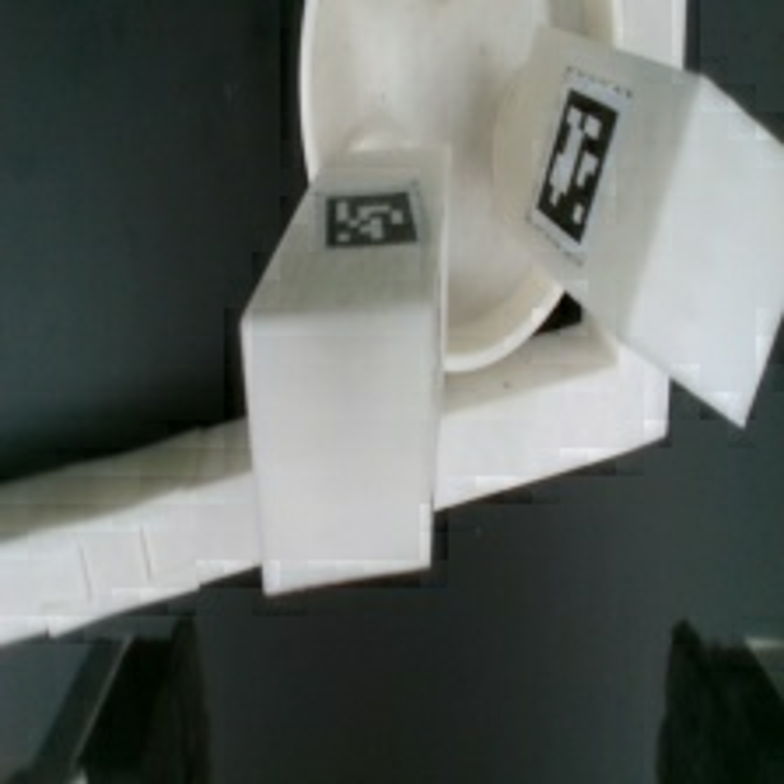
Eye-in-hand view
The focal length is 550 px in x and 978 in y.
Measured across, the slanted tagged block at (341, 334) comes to 4 cm.
